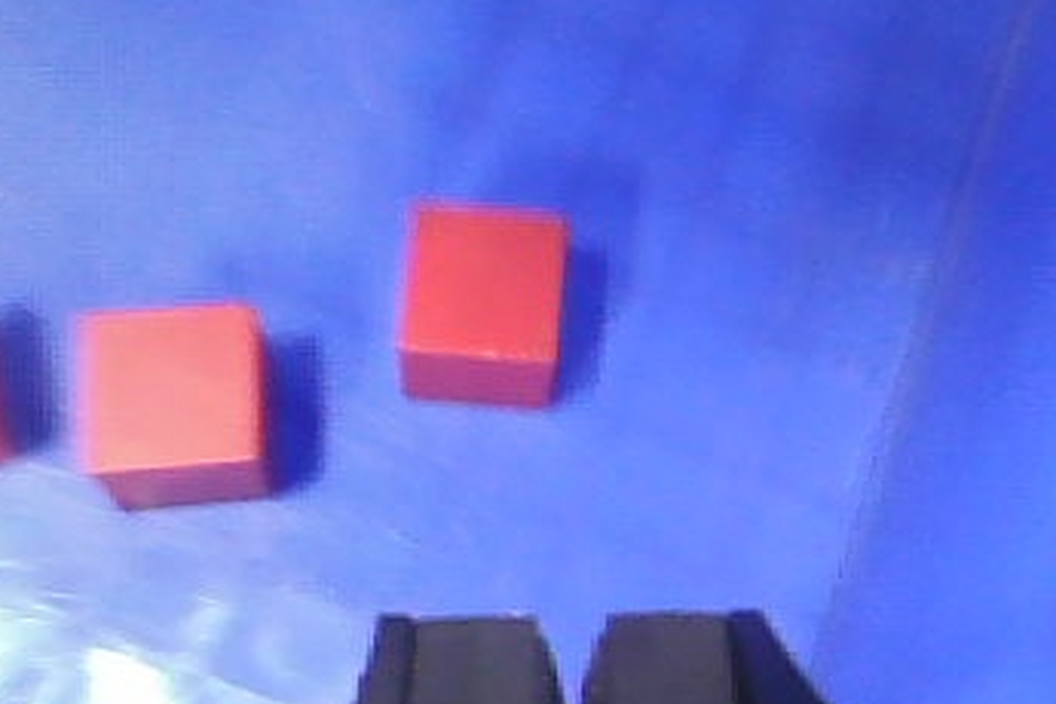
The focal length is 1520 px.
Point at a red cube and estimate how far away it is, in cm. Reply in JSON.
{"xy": [169, 374], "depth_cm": 33.6}
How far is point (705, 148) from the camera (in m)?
0.41
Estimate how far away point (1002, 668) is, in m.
0.24
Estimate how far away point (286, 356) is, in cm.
37.7
